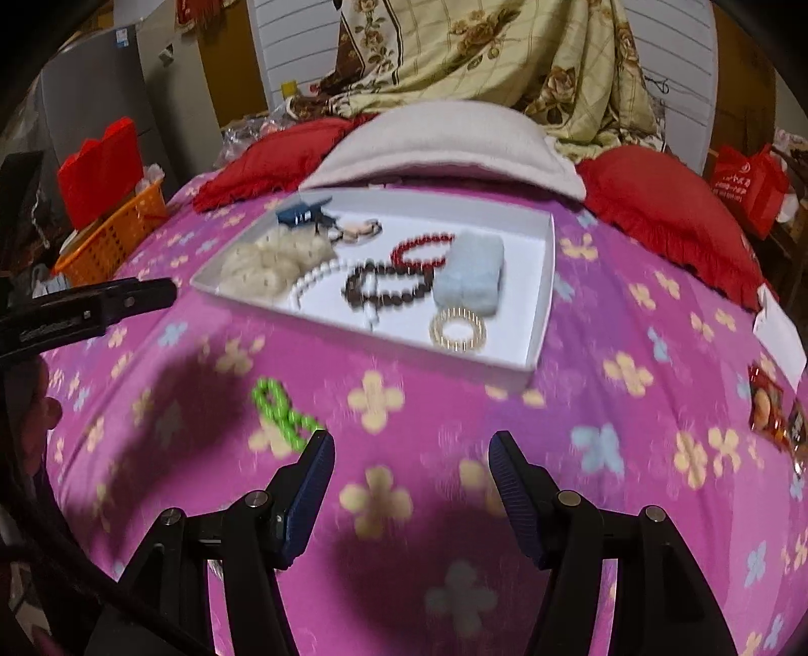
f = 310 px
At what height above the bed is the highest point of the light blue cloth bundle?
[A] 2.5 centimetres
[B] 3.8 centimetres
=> [B]
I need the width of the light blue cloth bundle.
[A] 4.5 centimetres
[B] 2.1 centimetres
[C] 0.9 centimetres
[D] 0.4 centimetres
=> [A]
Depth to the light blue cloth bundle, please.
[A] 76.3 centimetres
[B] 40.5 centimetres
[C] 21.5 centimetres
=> [C]
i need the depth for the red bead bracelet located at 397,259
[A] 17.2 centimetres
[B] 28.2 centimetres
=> [B]
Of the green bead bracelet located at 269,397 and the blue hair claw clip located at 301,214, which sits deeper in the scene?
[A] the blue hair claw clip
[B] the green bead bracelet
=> [A]
